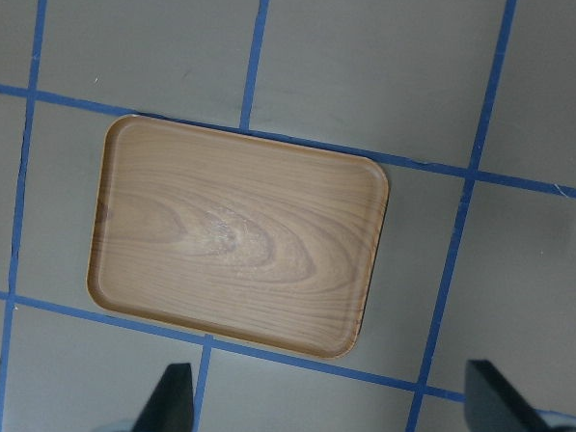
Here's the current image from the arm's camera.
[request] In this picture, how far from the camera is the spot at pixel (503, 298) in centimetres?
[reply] 47.2
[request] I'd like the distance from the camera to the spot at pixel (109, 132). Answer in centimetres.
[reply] 49.0
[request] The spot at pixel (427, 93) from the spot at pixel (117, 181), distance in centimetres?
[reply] 34.7
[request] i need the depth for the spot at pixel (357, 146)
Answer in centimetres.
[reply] 46.8
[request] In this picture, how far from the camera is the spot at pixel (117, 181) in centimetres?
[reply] 49.8
